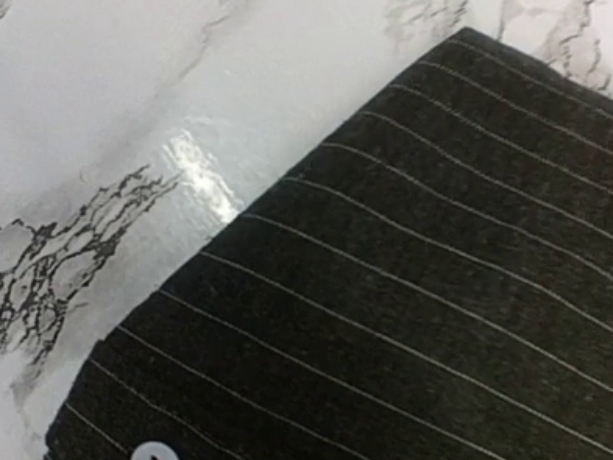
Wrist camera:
camera to the spot at pixel (574, 449) distance pls
(A) 19.9 cm
(B) 9.6 cm
(B)
Report the point-to-point distance between the spot at pixel (429, 127) and the spot at pixel (573, 311).
(A) 3.4 cm
(B) 5.4 cm
(B)
Looking at this photo, is the spot at pixel (322, 78) or the spot at pixel (333, 262) farther from where the picture was taken?
(A) the spot at pixel (322, 78)
(B) the spot at pixel (333, 262)
(A)
